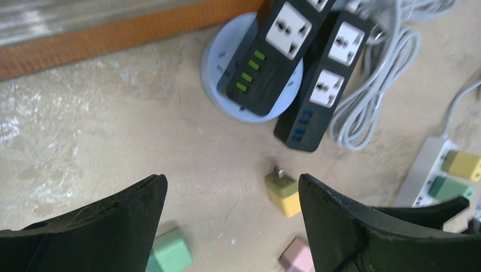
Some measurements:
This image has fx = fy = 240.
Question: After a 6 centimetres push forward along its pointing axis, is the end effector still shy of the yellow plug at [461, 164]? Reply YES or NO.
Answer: YES

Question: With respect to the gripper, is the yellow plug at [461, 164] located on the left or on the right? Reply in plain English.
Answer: Horizontally, the yellow plug at [461, 164] is offset from the gripper to the right.

